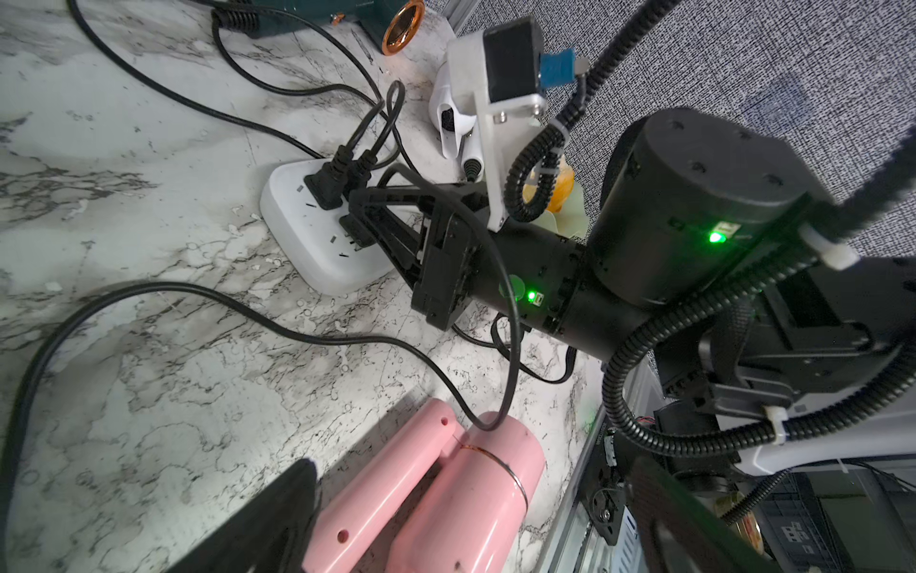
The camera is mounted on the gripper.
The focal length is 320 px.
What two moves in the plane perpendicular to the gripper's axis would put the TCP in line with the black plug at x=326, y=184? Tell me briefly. You'd move 10 cm to the left and 5 cm up.
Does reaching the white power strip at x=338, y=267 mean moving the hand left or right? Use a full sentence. To center on the white power strip at x=338, y=267, the arm must translate left.
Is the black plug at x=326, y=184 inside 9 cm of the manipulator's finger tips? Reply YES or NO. NO.
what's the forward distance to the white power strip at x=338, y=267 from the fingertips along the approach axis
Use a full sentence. Along where the gripper points, the separation between its tips and the white power strip at x=338, y=267 is 15 cm.
